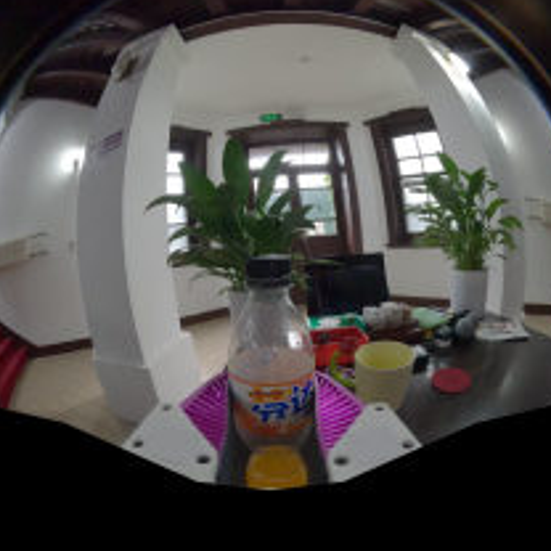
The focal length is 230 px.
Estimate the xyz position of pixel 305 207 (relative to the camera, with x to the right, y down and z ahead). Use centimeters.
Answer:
(6.3, -14.0, 46.2)

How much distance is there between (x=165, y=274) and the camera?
1.301 meters

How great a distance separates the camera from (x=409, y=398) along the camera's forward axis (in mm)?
293

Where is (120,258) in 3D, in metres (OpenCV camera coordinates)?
(-0.741, -0.086, 0.927)

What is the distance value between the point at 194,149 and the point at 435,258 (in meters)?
4.136

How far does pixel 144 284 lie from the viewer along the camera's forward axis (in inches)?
42.24

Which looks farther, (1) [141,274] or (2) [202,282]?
(2) [202,282]

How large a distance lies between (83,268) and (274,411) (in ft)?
4.489

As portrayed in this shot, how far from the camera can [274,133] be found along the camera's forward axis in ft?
10.741

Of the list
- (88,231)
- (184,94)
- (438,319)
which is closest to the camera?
(438,319)

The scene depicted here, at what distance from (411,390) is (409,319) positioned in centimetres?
27.3

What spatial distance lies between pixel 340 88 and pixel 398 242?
2.492 m

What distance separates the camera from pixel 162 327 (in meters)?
1.216

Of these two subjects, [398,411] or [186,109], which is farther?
[186,109]

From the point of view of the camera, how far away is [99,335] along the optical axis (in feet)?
3.269

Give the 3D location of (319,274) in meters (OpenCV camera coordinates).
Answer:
(0.204, -0.007, 1.067)

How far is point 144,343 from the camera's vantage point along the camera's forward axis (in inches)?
39.91

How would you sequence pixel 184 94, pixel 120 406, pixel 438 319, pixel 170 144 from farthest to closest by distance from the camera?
pixel 170 144 → pixel 184 94 → pixel 120 406 → pixel 438 319

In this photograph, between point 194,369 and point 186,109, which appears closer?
point 194,369

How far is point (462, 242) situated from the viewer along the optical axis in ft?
1.854

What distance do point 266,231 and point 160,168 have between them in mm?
1167

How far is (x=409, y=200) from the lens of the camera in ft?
9.861

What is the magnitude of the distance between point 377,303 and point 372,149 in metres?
3.129
